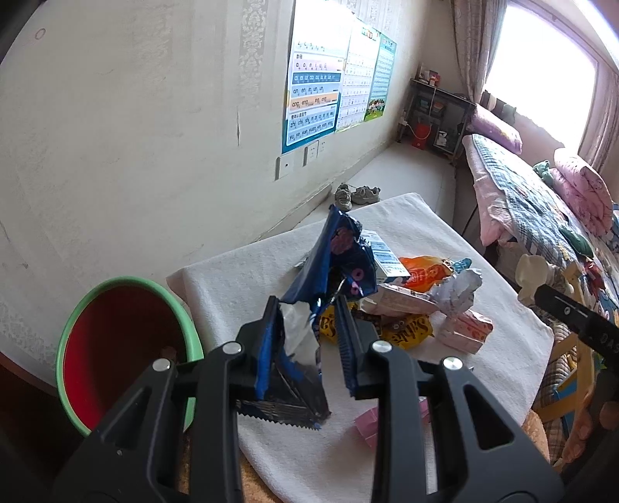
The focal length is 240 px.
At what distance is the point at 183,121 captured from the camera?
40.2 cm

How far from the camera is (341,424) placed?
8.20 inches

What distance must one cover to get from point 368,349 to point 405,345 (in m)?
0.23

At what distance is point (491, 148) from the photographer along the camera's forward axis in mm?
1199

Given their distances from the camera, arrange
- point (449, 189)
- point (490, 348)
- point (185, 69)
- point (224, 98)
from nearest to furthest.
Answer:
point (490, 348)
point (185, 69)
point (224, 98)
point (449, 189)

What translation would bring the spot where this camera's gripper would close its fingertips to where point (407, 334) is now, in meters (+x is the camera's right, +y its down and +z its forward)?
(0.129, 0.082, 0.142)

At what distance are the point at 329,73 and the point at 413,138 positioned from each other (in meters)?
1.86

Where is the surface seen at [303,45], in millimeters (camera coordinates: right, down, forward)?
(-14, -607, 545)

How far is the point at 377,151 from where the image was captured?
1795mm

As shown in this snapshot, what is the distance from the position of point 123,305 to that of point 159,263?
260mm

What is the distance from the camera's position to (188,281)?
12.70 inches

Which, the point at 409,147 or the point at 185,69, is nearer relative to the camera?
the point at 185,69

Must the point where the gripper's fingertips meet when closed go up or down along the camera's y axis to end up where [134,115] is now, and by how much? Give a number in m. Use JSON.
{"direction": "up", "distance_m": 0.265}

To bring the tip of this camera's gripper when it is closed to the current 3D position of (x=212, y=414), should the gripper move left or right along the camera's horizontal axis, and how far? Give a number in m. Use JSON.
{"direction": "left", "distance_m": 0.025}

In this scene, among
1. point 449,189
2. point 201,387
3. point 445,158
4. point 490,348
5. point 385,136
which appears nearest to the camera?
point 201,387

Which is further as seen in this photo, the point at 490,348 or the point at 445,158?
the point at 445,158

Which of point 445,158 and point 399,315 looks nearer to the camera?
point 399,315

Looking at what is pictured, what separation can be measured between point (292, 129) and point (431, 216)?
53.2 centimetres

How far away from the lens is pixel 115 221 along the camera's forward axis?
0.36 m

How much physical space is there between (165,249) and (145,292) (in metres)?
0.29

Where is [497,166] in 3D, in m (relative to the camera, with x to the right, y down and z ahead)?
(0.968, -0.390, 0.884)

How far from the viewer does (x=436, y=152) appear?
2.18 m

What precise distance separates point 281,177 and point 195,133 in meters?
0.41

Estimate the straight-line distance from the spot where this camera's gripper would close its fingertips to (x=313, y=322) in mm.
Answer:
31

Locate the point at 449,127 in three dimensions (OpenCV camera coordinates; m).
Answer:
(1.577, -1.291, 2.076)

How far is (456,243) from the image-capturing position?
450 mm

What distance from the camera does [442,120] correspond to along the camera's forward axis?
6.816ft
